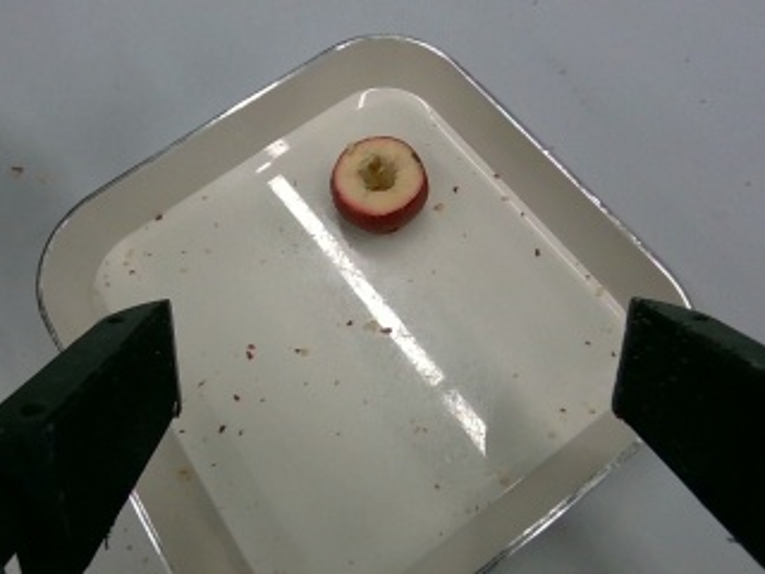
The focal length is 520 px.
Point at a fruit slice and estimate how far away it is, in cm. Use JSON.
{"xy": [378, 173], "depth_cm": 16.1}
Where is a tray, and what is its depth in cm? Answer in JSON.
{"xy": [395, 431], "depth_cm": 14.7}
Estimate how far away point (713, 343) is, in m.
0.07
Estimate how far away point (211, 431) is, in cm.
15.1
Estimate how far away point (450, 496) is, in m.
0.14
